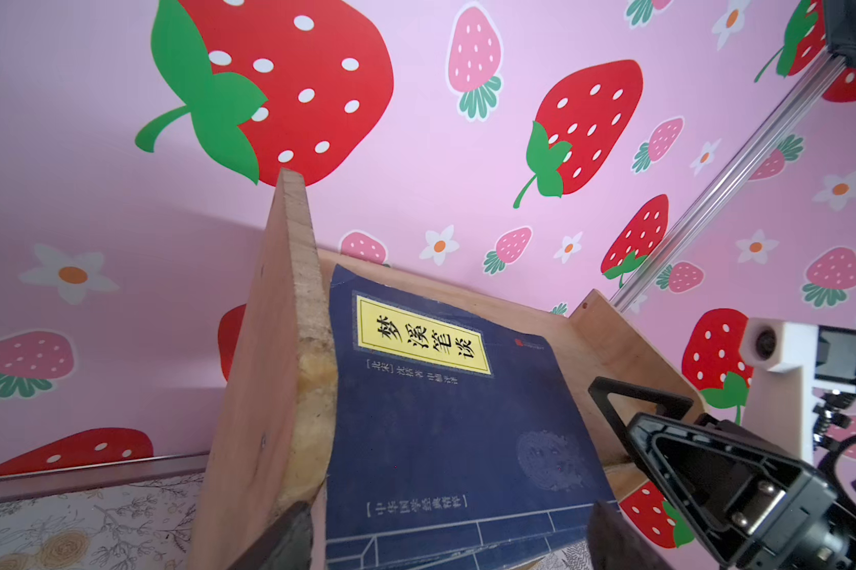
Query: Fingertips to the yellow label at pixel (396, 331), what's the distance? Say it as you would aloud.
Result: twelve centimetres
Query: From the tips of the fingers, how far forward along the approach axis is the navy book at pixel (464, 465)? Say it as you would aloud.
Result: six centimetres
